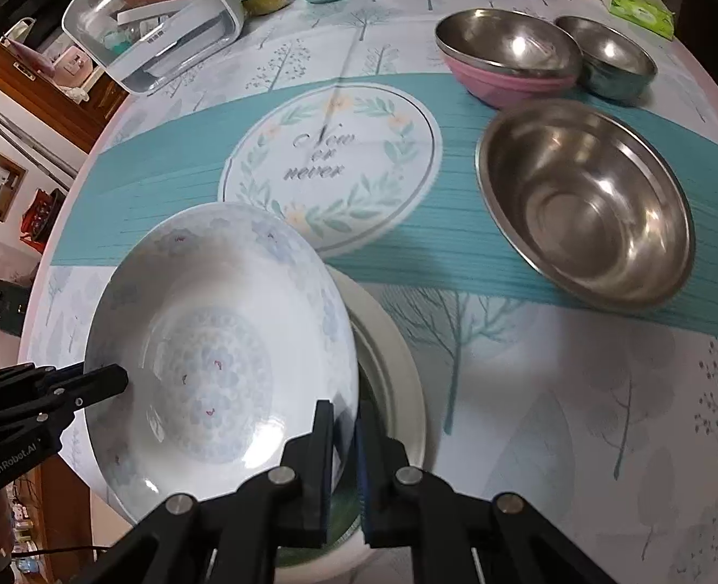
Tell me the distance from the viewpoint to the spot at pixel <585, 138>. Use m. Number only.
0.174
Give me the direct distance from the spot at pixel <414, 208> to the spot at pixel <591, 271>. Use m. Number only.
0.129
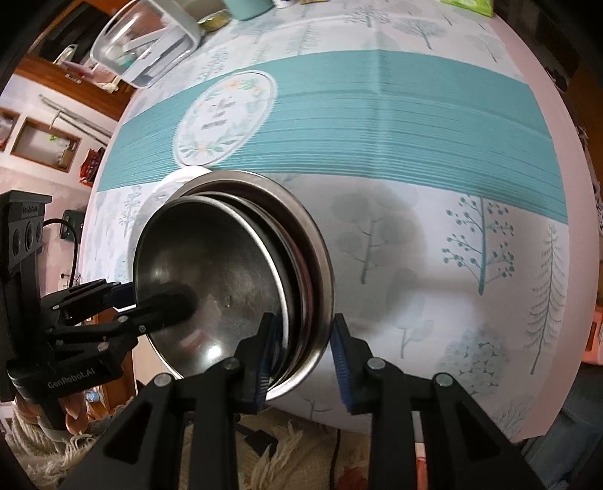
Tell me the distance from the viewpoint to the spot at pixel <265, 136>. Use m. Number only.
0.255
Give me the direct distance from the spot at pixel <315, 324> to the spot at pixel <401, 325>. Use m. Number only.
0.111
